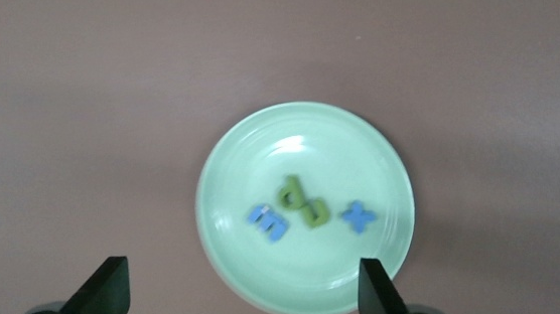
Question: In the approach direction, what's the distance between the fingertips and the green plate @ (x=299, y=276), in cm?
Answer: approx. 20.5cm

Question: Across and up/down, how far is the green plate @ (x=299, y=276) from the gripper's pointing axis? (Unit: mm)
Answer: right by 40mm; down by 95mm

